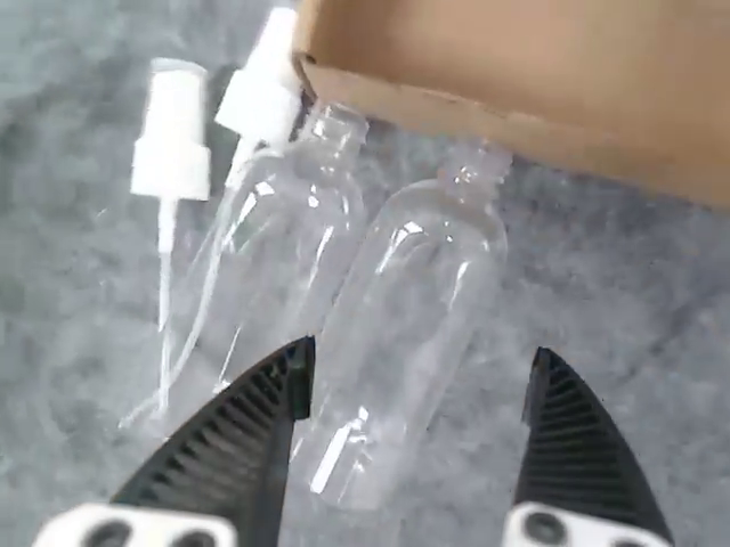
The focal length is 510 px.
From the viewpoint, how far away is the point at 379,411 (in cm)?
18.1

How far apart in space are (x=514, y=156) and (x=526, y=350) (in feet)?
0.220

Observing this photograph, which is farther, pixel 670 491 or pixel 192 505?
pixel 670 491

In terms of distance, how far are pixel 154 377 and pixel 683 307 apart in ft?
0.610

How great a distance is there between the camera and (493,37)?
0.569 feet

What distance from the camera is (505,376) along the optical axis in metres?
0.180

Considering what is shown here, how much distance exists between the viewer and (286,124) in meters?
0.163

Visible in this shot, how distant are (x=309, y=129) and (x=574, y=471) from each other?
124 mm

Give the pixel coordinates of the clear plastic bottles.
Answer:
(411,296)

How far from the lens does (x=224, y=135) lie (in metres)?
0.176

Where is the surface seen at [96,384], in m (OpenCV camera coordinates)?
(-0.098, 0.039, 0.182)

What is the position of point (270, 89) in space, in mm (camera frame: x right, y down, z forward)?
(-32, -56, 157)

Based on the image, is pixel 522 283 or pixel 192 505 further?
pixel 522 283

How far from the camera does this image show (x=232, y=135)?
0.575 feet

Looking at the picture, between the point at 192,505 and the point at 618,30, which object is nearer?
the point at 192,505

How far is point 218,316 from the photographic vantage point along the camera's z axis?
0.591 feet

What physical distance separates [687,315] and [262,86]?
160mm

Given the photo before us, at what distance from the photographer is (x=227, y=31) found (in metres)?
0.174
